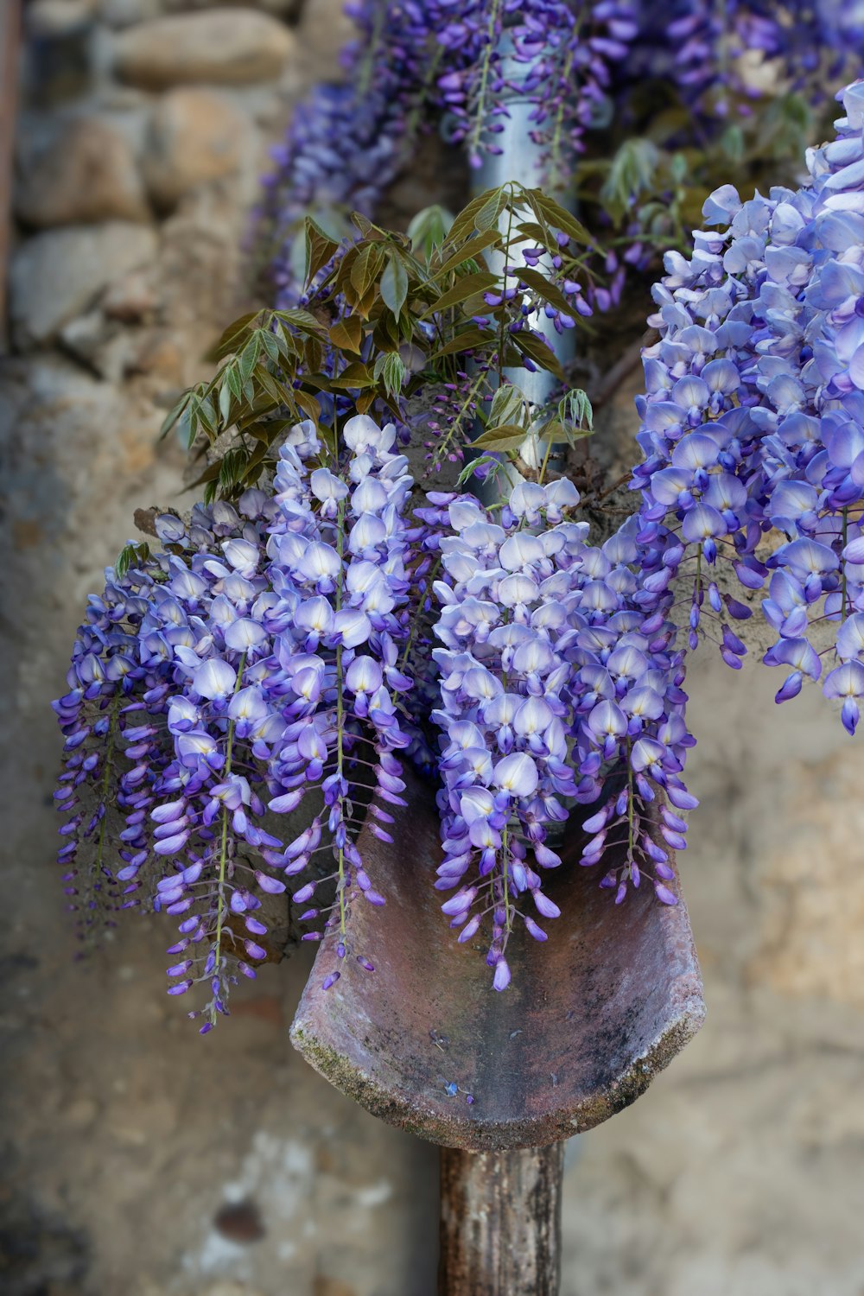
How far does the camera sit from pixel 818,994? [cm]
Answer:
96.6 cm
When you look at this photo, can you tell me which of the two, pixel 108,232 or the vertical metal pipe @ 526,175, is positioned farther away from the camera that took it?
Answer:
pixel 108,232
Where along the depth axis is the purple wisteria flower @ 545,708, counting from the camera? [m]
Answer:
0.677 m
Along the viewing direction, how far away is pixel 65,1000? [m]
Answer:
1.007 m
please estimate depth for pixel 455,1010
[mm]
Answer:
738 mm
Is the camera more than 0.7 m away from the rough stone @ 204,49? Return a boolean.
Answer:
true
